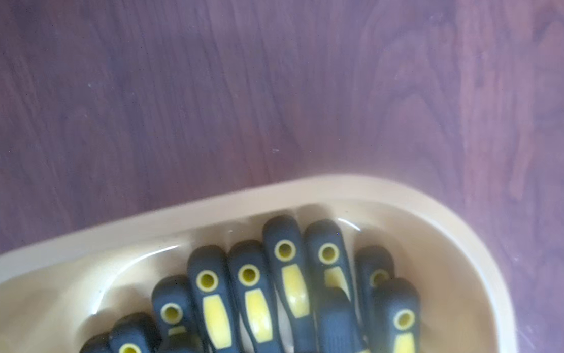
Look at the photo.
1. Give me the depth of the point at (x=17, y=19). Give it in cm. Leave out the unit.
14.7
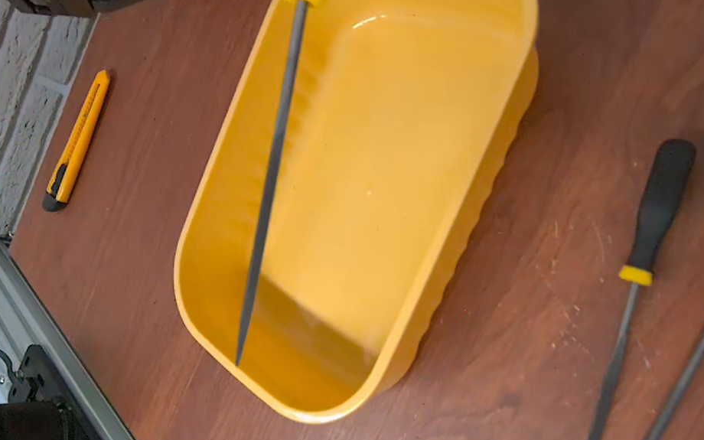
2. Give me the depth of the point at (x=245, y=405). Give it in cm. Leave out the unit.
35.9
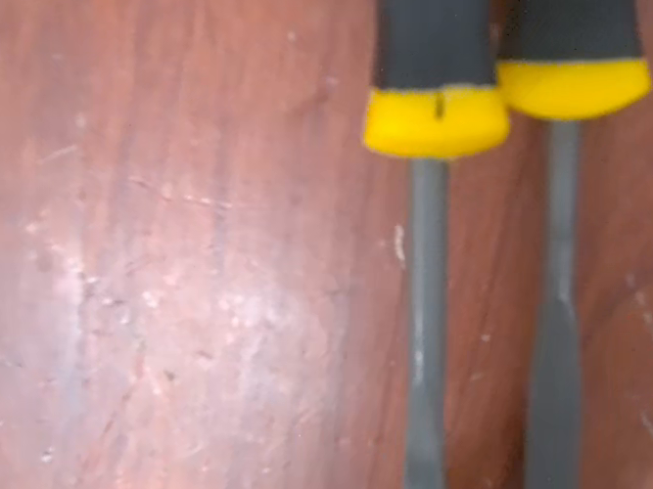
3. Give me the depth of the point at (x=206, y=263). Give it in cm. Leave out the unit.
9.3
